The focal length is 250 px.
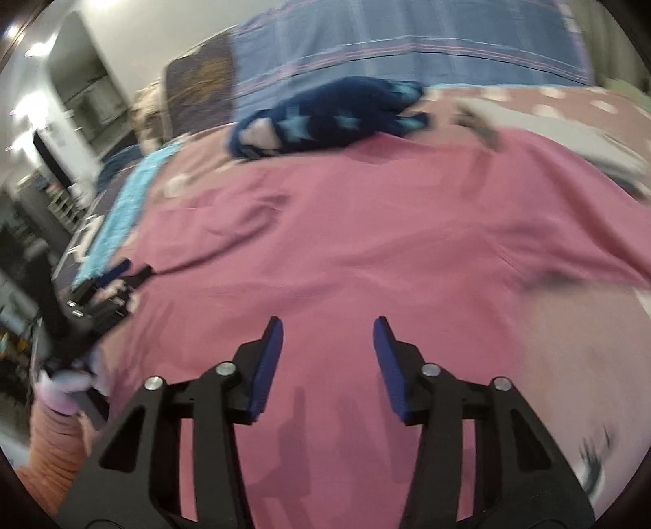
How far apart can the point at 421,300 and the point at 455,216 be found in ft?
0.257

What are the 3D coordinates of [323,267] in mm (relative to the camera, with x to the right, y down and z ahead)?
(-2, 7, 205)

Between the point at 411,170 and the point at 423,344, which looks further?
the point at 411,170

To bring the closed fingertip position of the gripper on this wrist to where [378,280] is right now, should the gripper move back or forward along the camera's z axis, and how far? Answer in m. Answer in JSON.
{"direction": "forward", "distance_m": 0.052}

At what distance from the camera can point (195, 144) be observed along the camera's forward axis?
60.5 cm

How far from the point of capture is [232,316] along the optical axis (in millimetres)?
201

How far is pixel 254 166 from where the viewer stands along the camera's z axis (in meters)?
0.379

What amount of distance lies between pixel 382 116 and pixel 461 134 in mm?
117

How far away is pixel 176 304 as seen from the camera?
0.234m

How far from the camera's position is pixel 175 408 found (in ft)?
0.198

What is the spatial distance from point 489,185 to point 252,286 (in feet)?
0.750

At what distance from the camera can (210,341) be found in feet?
0.627

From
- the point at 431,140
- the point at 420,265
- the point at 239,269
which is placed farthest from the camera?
the point at 431,140

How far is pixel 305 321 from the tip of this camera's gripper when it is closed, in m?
0.054

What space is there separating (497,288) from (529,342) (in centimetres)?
4.5

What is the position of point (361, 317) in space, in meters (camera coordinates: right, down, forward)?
(0.025, 0.041, 0.169)

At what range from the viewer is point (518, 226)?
0.146 m

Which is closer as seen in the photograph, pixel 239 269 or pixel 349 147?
pixel 239 269

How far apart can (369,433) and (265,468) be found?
0.072 metres

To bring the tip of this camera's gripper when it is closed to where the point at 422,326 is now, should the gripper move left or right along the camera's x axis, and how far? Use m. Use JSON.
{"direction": "right", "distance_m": 0.061}

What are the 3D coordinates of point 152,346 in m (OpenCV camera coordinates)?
(-0.181, 0.093, 0.205)

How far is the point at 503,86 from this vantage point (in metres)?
0.476

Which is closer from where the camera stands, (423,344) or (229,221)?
(423,344)

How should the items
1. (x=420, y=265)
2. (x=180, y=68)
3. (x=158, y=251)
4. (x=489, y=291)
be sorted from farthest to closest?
(x=180, y=68) → (x=158, y=251) → (x=420, y=265) → (x=489, y=291)

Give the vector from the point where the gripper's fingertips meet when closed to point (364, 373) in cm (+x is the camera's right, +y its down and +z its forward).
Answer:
(2.3, 3.6, 1.5)

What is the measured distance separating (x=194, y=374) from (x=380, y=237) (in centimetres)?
19.3

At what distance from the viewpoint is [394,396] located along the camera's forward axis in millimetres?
76
